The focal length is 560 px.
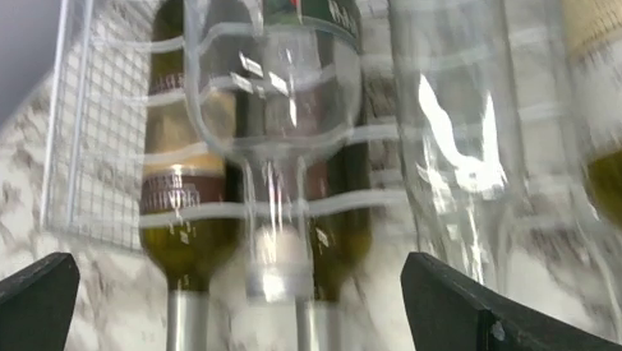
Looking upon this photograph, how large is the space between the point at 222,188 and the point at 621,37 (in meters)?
0.24

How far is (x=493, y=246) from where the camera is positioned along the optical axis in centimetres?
26.9

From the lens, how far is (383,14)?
45.8 centimetres

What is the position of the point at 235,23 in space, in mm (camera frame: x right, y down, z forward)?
(-38, -74, 272)

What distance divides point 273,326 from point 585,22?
27.7 cm

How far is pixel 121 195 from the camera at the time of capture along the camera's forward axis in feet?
1.53

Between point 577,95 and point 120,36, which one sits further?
point 120,36

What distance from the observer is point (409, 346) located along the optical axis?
15.05 inches

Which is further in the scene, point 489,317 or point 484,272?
point 484,272

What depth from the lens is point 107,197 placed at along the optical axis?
0.47 metres

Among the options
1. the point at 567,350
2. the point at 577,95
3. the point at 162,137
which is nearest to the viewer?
the point at 567,350

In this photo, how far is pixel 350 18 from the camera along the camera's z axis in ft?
0.92

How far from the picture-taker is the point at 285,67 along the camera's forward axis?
26.9 centimetres

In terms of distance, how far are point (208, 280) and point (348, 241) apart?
102 millimetres

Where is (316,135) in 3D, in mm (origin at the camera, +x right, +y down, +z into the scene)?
(2, -19, 274)

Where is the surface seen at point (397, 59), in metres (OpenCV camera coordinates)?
(0.046, -0.062, 0.305)

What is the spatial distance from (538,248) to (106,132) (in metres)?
0.36

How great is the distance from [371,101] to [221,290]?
7.37 inches

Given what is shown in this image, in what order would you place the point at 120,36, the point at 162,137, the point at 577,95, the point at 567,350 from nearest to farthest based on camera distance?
the point at 567,350 → the point at 577,95 → the point at 162,137 → the point at 120,36

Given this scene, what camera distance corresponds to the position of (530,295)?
1.232 ft

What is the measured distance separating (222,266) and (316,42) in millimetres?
186

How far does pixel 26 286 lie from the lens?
112 mm

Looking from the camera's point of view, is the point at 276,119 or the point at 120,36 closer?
the point at 276,119
